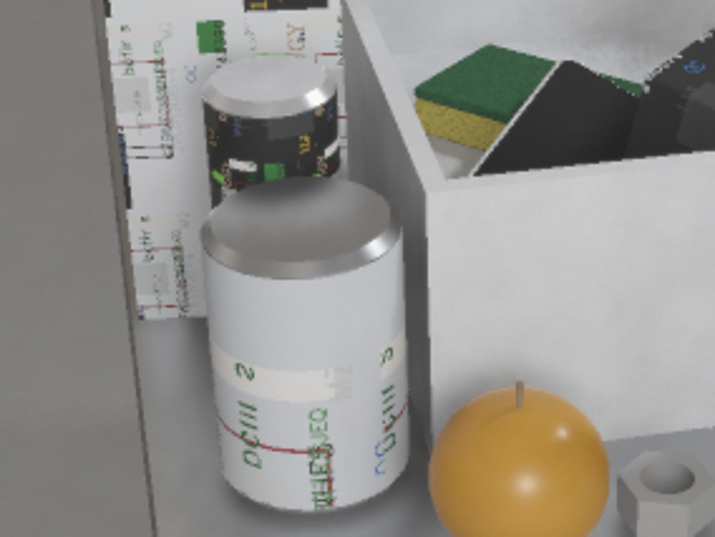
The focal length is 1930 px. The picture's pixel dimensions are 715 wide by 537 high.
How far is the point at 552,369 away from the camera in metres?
0.747

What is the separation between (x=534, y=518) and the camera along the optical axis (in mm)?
669

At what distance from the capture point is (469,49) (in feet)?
3.621

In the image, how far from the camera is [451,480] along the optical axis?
0.679 metres

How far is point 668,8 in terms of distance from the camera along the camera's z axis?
1114mm

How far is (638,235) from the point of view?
28.49 inches

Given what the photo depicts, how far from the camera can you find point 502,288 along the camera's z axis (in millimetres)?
725

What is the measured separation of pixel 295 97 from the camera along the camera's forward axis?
29.27 inches

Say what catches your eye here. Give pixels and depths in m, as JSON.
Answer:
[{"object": "nut", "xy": [665, 495], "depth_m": 0.707}, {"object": "can", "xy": [308, 341], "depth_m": 0.692}]
